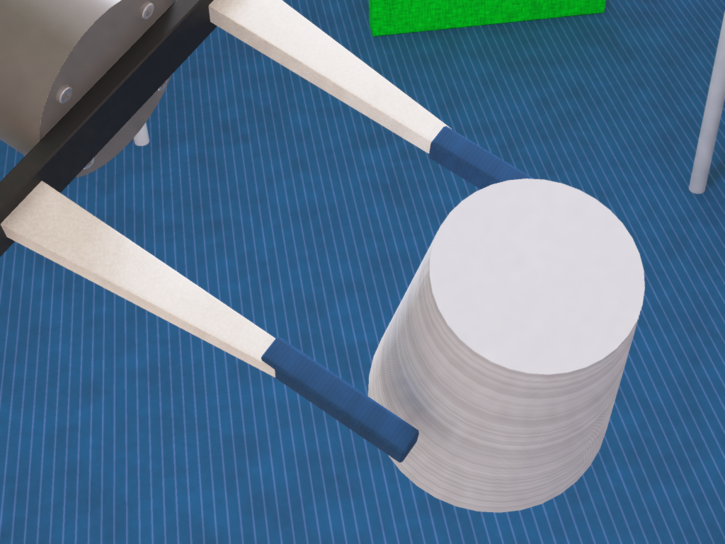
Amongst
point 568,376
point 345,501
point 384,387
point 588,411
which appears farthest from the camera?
point 345,501

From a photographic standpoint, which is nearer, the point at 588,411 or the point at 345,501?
the point at 588,411

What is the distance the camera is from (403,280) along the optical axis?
1.92 meters

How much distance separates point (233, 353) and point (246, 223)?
1753 mm

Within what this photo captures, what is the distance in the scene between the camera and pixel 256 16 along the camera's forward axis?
34.0 cm

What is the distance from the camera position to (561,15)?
2.53 meters

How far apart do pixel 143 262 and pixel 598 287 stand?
117 millimetres

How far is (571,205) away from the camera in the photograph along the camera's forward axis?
275mm

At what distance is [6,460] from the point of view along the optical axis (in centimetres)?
166.3

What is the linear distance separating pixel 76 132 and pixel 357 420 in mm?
109

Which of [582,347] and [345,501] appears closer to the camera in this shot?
[582,347]

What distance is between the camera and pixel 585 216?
0.897 ft

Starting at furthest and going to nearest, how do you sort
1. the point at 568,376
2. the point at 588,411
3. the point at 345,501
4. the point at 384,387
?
the point at 345,501
the point at 384,387
the point at 588,411
the point at 568,376

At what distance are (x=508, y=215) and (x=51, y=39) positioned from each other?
128mm

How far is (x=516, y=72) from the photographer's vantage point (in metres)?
2.38

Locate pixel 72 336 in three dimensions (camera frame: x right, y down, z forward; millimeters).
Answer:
(-456, 101, 1846)

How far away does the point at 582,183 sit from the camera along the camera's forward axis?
6.895 ft

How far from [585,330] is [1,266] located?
183.4 centimetres

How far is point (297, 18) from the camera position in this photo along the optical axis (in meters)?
0.34

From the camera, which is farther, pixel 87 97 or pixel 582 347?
pixel 87 97

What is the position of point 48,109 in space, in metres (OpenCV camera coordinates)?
(-0.083, -0.043, 0.309)

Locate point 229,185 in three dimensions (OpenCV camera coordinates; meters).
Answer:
(-0.240, -0.157, 2.124)

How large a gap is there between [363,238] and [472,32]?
0.71m
